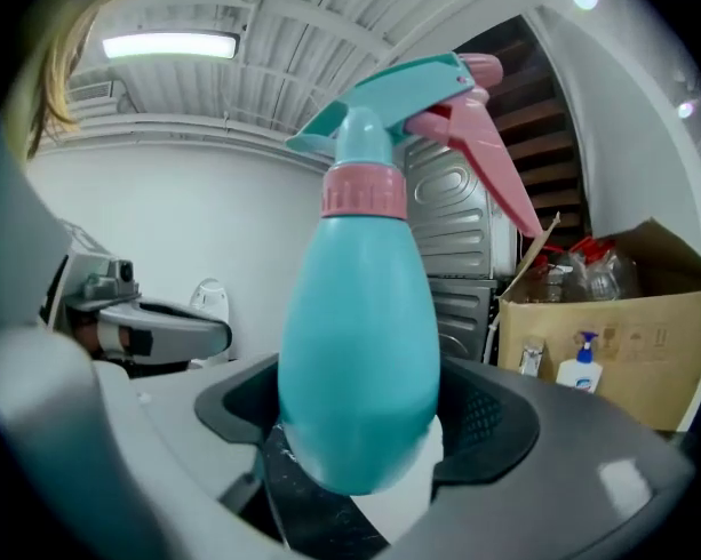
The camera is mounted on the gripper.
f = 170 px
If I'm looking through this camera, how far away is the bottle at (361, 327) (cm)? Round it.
6 cm.
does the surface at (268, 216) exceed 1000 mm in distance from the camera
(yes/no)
Yes.
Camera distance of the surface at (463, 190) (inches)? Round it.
25 in.
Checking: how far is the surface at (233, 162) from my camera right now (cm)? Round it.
161 cm.
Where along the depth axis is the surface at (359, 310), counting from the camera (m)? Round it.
0.06 m.
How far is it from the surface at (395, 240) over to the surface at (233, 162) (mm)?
2519 mm.
